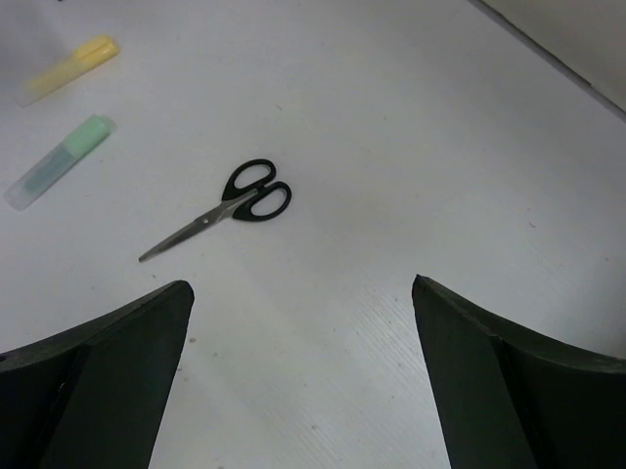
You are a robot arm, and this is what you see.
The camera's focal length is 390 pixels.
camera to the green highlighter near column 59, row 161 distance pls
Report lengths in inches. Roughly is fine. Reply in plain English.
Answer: The green highlighter near column 59, row 161 lies at roughly 15 in from the camera.
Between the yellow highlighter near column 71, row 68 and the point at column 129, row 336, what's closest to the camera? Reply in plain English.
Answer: Of the two, the yellow highlighter near column 71, row 68 and the point at column 129, row 336, the one nearest the camera is the point at column 129, row 336.
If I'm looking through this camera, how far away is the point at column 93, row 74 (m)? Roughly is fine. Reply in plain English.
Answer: From the lens, the point at column 93, row 74 is about 0.42 m away.
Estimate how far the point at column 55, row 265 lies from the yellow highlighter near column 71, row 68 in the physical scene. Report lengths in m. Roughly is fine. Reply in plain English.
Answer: The real-world distance between the yellow highlighter near column 71, row 68 and the point at column 55, row 265 is approximately 0.22 m.
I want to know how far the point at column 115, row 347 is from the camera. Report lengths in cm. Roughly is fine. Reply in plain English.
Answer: The camera is separated from the point at column 115, row 347 by 9 cm.
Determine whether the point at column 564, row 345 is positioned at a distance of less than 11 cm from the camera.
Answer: Yes
